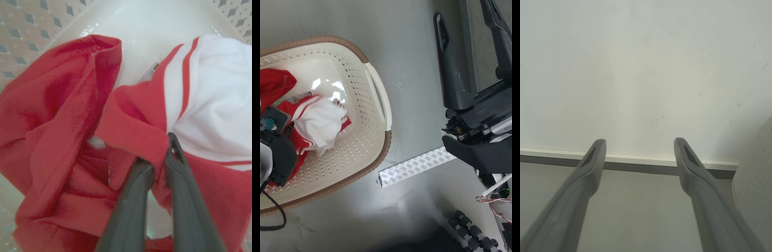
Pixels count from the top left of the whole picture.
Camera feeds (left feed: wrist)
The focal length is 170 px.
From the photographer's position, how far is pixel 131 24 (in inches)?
6.04

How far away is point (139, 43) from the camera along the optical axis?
0.156m

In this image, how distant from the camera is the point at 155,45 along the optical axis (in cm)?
15.6

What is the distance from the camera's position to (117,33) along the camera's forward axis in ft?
0.510

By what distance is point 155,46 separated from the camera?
0.156 metres

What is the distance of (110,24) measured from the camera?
0.155m

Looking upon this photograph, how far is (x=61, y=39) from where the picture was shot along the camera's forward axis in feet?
0.505

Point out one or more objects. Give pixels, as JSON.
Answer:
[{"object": "red-and-white clothing", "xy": [225, 98]}]
